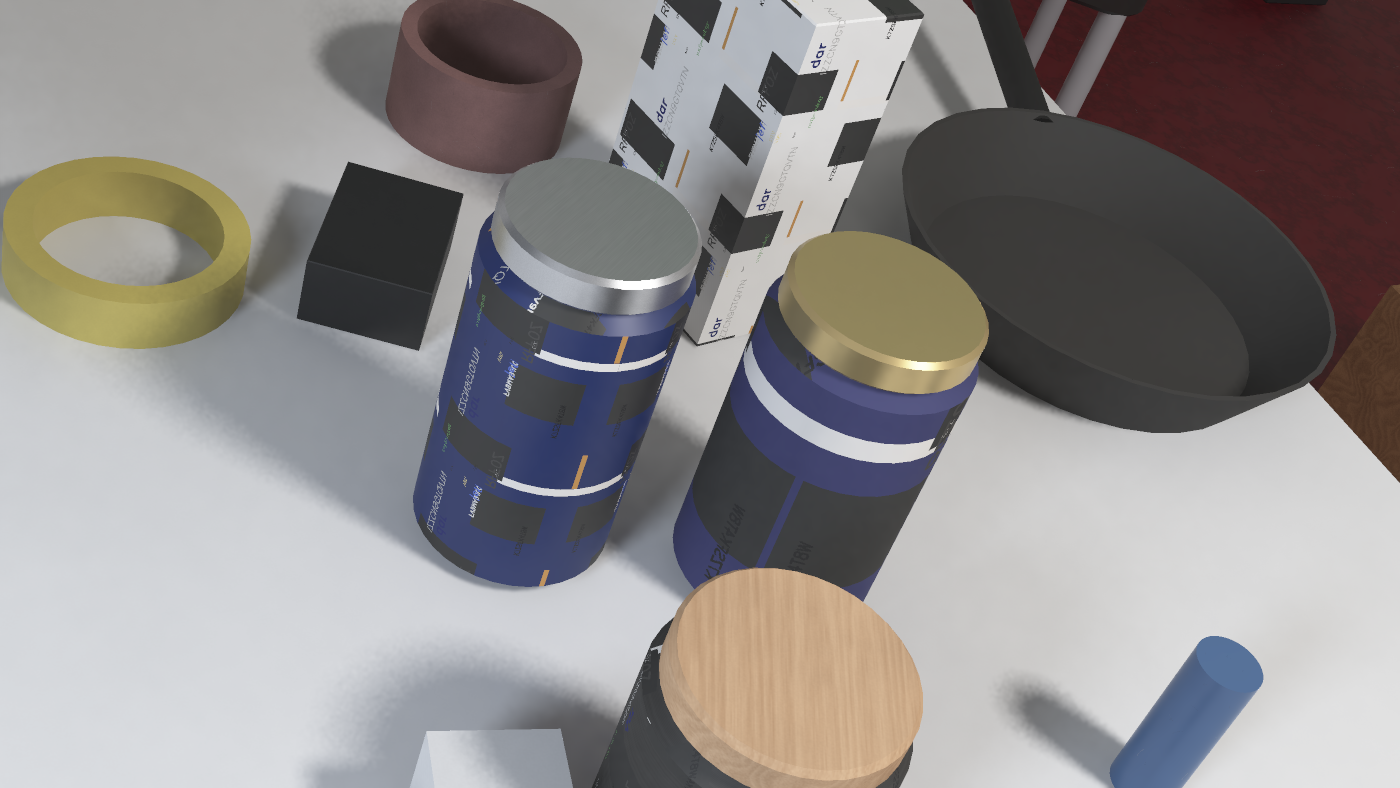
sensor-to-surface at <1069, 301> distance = 0.921 meters
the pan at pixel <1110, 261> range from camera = 0.964 meters
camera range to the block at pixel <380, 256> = 0.739 meters
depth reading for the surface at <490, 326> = 0.592 meters
